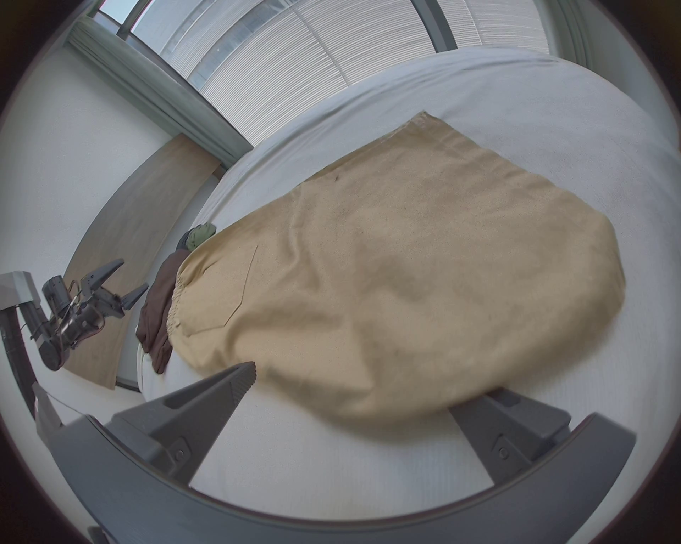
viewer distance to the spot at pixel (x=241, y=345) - 12.7 cm
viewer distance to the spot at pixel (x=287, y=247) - 18.5 cm
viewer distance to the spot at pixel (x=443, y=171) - 13.4 cm
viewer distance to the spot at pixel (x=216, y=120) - 81.4 cm
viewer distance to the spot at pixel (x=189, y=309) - 19.7 cm
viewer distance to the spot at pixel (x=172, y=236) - 77.9 cm
